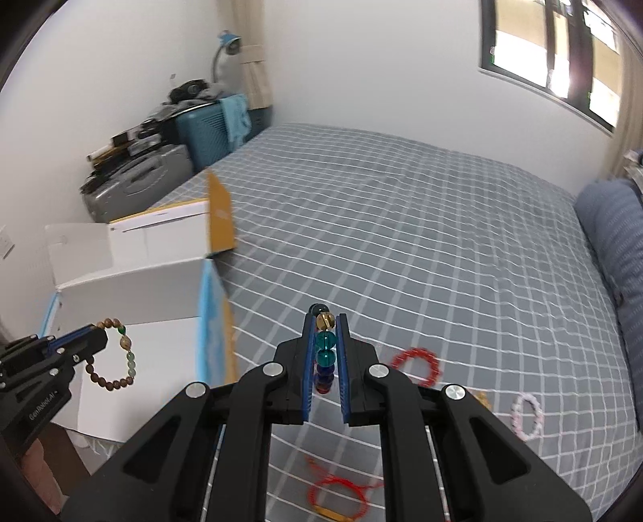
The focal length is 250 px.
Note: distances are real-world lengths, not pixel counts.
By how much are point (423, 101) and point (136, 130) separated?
3.882 feet

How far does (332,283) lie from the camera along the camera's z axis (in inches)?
16.87

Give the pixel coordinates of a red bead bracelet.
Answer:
(416,363)

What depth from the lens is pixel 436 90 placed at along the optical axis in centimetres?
74.5

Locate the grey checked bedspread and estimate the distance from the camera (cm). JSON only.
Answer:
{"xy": [402, 241], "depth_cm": 52.5}

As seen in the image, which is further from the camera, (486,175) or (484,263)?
(486,175)

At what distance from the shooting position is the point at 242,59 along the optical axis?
2.632 ft

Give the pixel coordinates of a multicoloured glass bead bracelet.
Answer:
[324,353]

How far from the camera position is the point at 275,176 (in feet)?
2.540

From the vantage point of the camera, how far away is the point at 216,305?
285 mm

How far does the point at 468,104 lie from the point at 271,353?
3.486 feet

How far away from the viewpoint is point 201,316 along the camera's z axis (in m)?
0.231

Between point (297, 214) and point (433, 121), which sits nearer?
point (297, 214)

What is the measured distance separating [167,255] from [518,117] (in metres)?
1.265

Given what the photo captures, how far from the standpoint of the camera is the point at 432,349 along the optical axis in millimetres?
327

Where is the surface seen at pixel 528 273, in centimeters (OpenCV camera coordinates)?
(47.4, 2.8, 44.4)

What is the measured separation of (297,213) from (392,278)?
0.983 feet

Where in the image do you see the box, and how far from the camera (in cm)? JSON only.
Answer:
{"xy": [133, 289], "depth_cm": 28.5}

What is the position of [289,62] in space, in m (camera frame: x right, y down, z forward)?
(-0.184, -0.949, 0.885)

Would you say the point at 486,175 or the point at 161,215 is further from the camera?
the point at 486,175

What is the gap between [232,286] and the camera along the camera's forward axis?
16.45 inches

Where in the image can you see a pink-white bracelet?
[527, 416]
